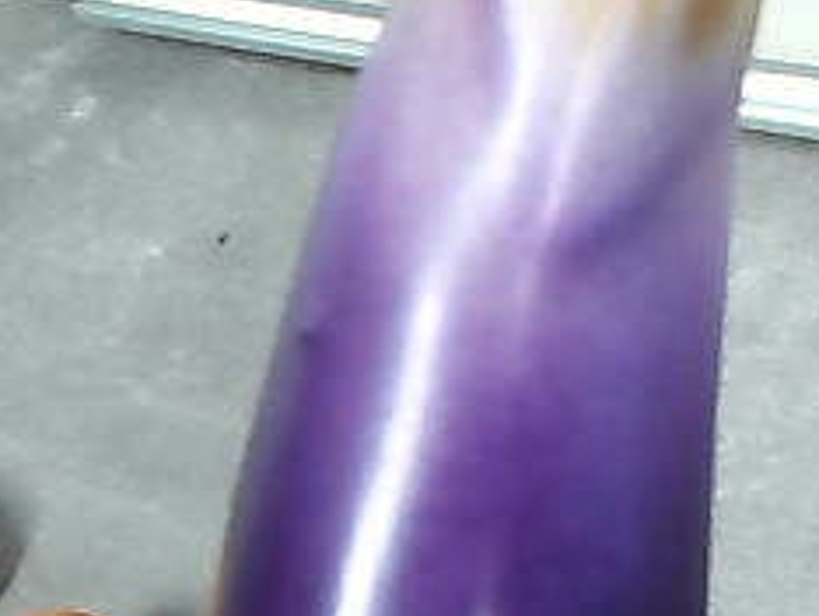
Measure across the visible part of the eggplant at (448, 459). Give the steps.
Actual span ~ 3.1 cm
Opposite edges: (248, 449), (712, 474)
Span in pixels = sqrt((712 - 248)**2 + (474 - 449)**2) = 465 px
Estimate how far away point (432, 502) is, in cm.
9.5
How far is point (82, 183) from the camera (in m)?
0.483
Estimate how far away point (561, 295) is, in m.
0.096
